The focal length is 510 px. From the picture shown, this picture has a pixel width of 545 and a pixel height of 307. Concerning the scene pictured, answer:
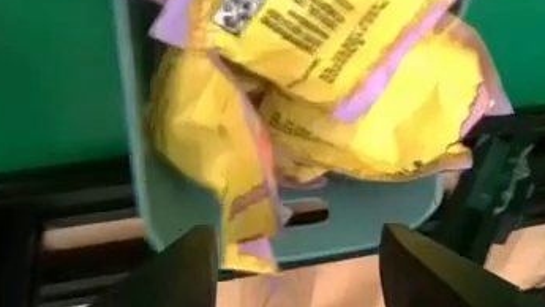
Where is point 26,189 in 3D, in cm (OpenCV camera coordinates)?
(-9.7, 1.4, 19.8)

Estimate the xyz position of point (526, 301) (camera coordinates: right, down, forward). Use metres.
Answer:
(0.034, 0.020, 0.069)

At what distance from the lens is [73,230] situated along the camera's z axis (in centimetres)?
22.0

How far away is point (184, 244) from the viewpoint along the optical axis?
0.290 feet

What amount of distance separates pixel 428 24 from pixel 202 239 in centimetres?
9.0

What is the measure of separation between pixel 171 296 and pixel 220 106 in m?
0.064

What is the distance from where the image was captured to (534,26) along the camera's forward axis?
0.222 metres

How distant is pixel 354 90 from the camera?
5.74 inches

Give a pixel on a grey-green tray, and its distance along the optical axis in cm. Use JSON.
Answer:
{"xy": [133, 84], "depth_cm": 12.4}

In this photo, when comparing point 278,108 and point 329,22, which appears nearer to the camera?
point 329,22

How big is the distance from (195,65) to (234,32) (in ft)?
0.044

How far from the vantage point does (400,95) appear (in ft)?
0.512

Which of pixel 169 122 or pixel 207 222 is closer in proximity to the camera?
pixel 169 122

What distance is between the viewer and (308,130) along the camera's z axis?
0.162 m

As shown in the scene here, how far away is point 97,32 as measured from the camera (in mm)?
176

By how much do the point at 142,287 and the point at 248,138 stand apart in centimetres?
6.0

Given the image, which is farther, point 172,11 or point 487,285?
point 172,11

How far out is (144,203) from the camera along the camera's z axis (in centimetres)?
14.9
